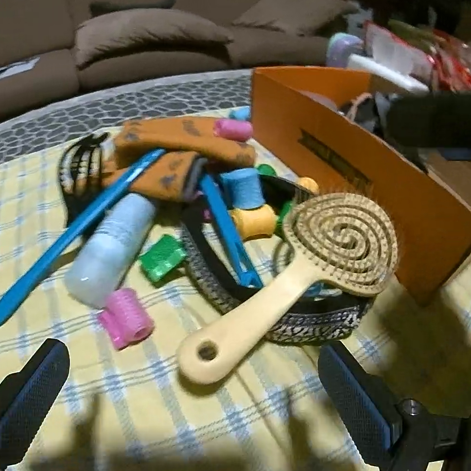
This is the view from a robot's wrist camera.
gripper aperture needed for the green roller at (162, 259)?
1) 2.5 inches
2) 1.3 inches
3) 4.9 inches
2) 1.3 inches
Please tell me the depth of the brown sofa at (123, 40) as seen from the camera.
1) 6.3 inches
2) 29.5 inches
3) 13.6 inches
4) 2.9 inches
2) 29.5 inches
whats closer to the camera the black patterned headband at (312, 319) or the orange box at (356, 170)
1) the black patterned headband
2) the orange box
1) the black patterned headband
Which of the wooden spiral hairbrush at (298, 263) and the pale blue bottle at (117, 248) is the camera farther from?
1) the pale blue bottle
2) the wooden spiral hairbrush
1) the pale blue bottle
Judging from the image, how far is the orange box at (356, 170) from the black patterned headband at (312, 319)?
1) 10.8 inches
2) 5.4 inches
2) 5.4 inches
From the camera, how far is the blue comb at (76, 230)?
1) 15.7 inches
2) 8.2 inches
2) 8.2 inches
